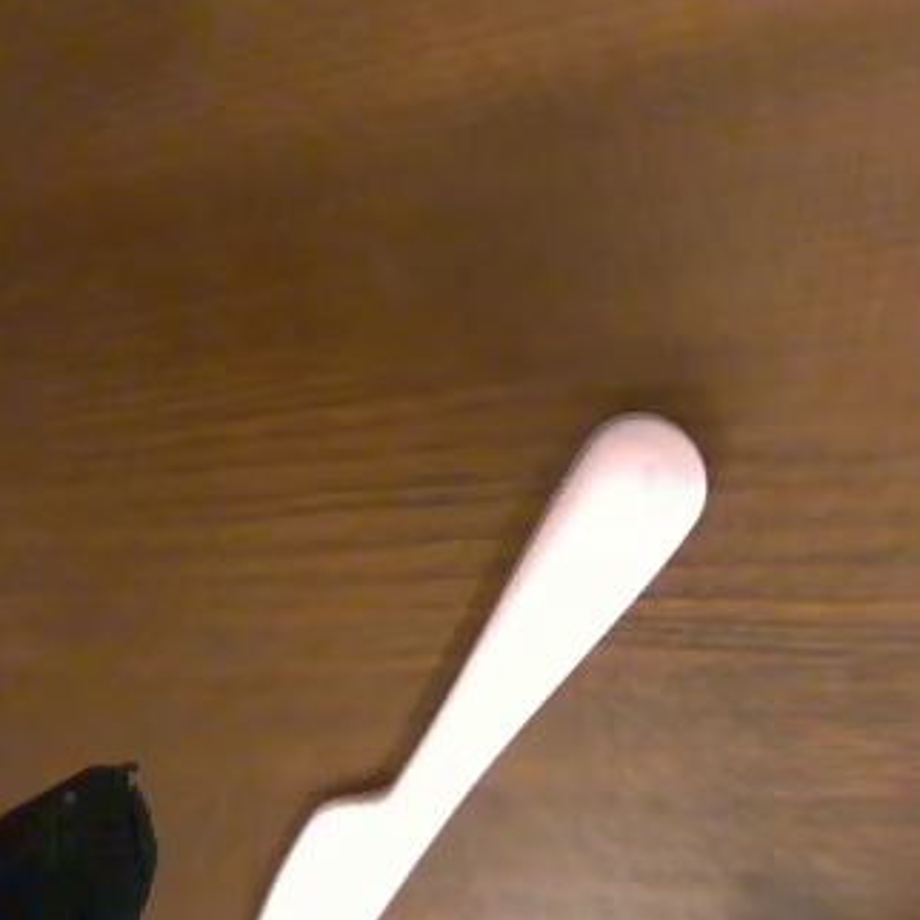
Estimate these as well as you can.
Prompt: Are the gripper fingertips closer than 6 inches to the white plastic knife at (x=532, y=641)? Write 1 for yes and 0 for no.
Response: 1

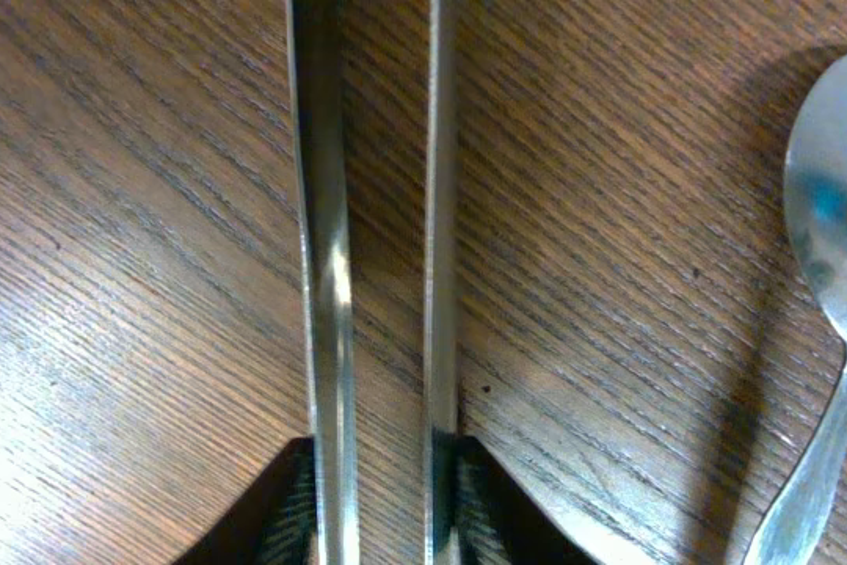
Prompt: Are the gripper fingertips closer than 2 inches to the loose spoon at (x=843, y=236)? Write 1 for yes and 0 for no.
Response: 0

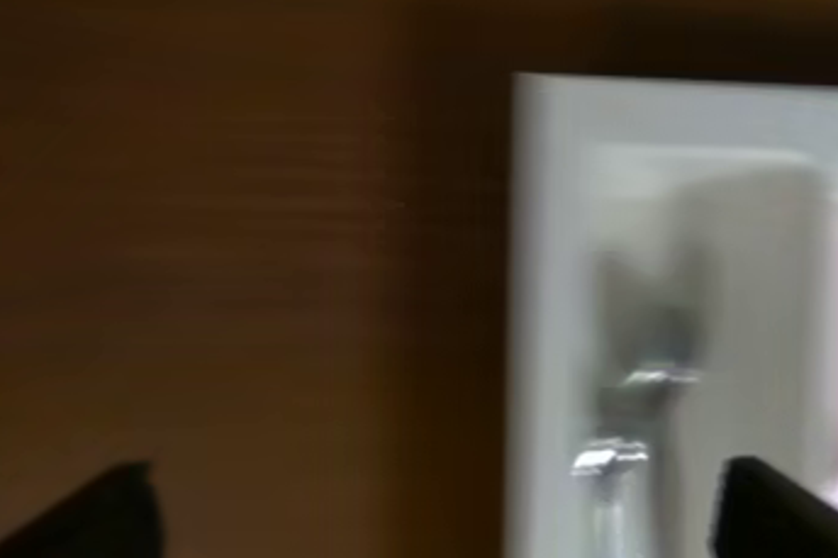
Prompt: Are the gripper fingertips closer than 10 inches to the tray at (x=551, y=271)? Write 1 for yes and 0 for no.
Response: 1

